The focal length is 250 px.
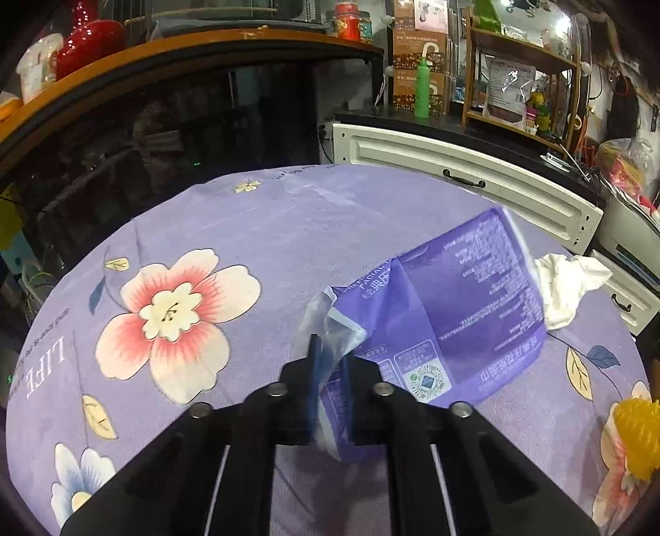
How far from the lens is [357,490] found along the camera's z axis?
3.70 inches

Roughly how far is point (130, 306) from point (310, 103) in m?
1.194

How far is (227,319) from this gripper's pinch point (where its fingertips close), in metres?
0.088

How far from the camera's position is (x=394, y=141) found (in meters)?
0.575

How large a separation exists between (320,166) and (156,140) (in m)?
1.711

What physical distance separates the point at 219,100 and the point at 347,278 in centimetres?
177.1

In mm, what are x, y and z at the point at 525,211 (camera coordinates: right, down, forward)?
(479, -161, 472)

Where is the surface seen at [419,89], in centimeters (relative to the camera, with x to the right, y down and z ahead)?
(25.7, -54.4, 55.1)

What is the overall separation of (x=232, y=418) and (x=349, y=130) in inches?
28.62

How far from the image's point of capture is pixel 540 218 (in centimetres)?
45.4

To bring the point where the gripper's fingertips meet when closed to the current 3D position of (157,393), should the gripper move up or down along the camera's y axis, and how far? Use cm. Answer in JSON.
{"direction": "down", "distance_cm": 4.5}

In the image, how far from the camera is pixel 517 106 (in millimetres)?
450

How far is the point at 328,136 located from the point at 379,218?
3.431 feet

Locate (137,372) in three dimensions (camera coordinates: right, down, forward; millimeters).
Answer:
(-145, 71, 139)

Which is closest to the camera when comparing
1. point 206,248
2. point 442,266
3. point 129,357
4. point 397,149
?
point 442,266

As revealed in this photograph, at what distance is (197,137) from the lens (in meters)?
1.047

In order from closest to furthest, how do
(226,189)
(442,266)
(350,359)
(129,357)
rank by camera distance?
1. (350,359)
2. (442,266)
3. (129,357)
4. (226,189)

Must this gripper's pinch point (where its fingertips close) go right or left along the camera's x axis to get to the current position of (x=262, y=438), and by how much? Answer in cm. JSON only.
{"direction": "left", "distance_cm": 1.8}

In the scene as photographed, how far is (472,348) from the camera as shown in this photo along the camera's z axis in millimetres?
108

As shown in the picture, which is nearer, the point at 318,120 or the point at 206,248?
the point at 206,248

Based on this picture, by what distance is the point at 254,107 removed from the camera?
3.551 feet

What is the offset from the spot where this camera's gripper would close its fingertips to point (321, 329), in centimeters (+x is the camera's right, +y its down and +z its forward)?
(-0.4, -1.1, -1.7)

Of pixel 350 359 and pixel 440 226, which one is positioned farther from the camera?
pixel 440 226

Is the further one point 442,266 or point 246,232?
point 246,232

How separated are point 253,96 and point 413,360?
1518mm

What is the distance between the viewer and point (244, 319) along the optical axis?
0.573ft

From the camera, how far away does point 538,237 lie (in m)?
0.235
